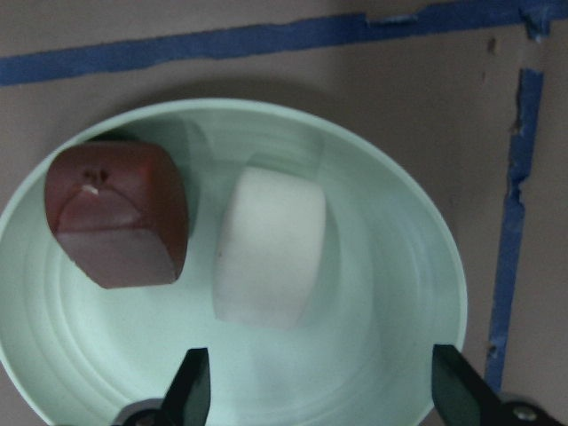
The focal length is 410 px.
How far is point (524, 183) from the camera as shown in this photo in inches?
6.95

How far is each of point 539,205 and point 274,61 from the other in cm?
13.0

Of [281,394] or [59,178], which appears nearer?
[59,178]

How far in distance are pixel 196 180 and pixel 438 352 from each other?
0.111 metres

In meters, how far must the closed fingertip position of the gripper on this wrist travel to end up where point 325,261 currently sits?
0.043

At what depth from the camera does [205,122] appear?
0.491ft

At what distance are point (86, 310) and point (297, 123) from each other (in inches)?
5.00

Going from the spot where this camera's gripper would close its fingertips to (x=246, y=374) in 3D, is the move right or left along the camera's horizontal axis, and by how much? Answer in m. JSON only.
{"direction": "left", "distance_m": 0.033}

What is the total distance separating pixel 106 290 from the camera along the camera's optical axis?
0.605 ft

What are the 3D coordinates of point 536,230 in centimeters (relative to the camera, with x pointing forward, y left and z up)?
(18.6, -11.3, -0.7)

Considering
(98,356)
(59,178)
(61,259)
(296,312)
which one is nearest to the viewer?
(59,178)

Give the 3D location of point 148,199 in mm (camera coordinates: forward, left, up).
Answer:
(121, 40, 5)

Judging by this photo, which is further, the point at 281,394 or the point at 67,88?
the point at 281,394

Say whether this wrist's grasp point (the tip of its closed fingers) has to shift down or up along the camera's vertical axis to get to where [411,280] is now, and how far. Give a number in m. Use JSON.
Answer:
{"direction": "up", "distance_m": 0.029}

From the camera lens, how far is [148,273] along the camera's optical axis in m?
0.144

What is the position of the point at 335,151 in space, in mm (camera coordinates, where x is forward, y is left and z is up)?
(154, -19, 24)

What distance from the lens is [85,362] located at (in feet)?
0.629

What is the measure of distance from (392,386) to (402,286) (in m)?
0.053

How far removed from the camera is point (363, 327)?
195mm

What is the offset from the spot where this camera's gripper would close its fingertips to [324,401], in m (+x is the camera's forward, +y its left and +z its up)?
(0.050, -0.007, -0.038)

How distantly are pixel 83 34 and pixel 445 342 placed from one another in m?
0.190

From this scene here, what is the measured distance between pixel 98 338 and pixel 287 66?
0.148m

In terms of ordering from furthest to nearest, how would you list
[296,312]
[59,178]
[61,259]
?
[61,259] > [296,312] > [59,178]

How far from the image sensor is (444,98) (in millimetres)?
161

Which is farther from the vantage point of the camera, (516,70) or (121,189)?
(516,70)

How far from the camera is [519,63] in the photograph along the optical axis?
157 millimetres

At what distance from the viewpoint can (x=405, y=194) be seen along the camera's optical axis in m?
0.157
